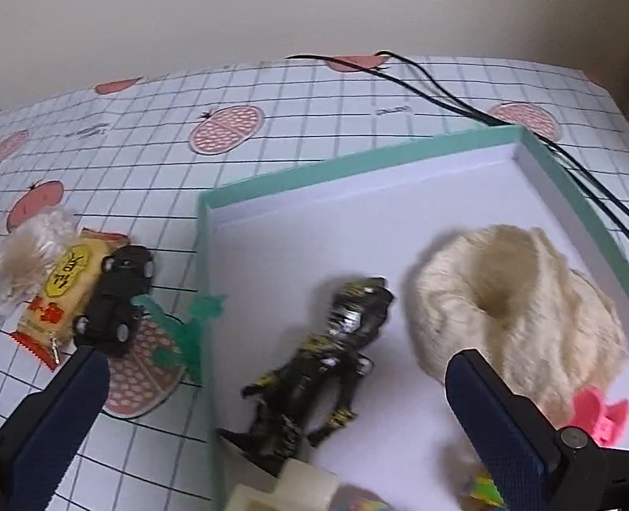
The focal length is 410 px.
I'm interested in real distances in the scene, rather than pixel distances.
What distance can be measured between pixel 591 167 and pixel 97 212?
1.325 ft

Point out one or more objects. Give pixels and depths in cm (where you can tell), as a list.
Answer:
- green clip [195, 320]: 18.7 cm
- teal tray [399, 162]: 26.1 cm
- pink clip [597, 416]: 13.7 cm
- black cable [597, 188]
- cream scrunchie [511, 300]: 17.7 cm

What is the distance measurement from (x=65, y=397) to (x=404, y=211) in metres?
0.223

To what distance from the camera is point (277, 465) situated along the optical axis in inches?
6.10

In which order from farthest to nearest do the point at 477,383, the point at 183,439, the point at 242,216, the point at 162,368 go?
the point at 242,216
the point at 162,368
the point at 183,439
the point at 477,383

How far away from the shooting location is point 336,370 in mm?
172

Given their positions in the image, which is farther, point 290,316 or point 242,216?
point 242,216

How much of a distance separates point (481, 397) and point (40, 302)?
9.92 inches

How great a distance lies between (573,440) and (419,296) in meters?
0.137

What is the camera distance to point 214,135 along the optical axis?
0.337 meters

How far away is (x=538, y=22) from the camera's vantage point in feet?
1.157

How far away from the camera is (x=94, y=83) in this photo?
19.13 inches

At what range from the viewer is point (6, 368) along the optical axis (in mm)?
218

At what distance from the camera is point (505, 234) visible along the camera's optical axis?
19.1cm

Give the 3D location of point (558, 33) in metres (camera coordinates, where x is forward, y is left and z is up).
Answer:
(0.356, -0.291, 0.247)

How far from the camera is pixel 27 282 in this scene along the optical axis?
236mm

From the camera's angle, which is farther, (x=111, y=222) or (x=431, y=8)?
(x=431, y=8)

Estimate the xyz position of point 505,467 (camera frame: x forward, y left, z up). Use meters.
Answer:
(0.074, -0.043, -0.047)
